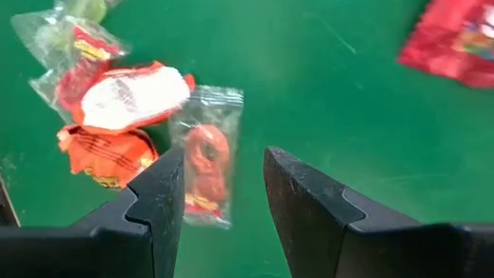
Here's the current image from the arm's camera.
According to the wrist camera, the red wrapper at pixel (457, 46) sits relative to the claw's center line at 37 millimetres up.
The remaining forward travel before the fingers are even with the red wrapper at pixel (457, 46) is 27 millimetres.
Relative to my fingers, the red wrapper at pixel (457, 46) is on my right.
